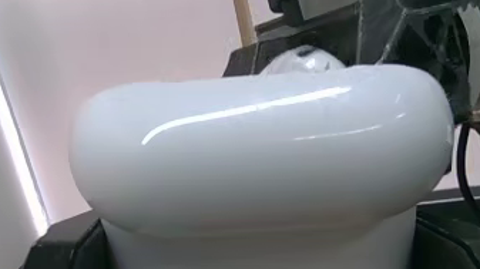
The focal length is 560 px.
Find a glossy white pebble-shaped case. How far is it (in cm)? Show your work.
Position in the image: (264, 218)
Edge pixels: (102, 226), (416, 203)
Size in pixels = √((416 - 102)² + (226 - 203)²) = 315 px
Actual size ≈ 4.7 cm
Distance = focal length × actual size / size in pixels = 560 × 4.7 / 315 = 8.4 cm
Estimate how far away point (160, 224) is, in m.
0.08
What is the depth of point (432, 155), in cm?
7.5
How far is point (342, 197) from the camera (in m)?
0.07
